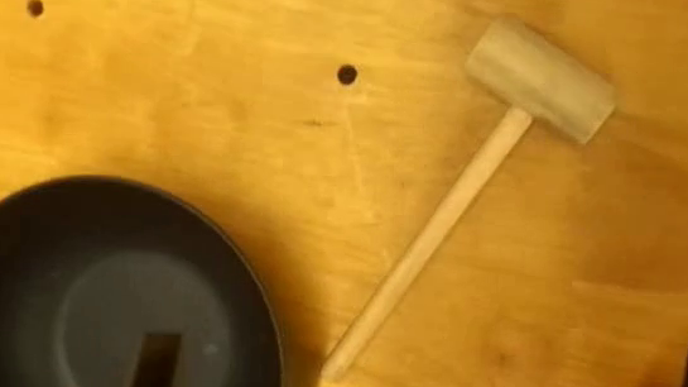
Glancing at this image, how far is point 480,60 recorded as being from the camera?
40.4 cm

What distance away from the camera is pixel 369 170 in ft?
1.44

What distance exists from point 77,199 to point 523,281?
0.676 ft

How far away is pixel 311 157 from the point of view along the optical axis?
0.44 metres

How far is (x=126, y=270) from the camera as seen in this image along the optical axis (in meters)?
0.45

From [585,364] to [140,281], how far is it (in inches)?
8.46

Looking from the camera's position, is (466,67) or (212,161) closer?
(466,67)

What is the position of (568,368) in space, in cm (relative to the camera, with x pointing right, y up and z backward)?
(10.3, -8.1, -43.1)

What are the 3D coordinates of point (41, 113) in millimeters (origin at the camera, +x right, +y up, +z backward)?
(-152, 40, -459)

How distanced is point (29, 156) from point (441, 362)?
229 mm

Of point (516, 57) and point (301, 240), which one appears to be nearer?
point (516, 57)

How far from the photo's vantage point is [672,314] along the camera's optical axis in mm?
425

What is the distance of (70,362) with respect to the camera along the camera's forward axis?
0.46 meters

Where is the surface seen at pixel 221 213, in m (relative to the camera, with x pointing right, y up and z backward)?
(-0.060, -0.010, -0.449)

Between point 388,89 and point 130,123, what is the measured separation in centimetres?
12.7

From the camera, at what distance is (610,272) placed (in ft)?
1.40

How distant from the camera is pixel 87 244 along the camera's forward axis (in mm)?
443

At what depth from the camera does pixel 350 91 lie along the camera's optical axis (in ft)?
1.44

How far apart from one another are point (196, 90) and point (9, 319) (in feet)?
0.47

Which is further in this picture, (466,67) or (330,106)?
(330,106)

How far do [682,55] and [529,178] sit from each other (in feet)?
0.27
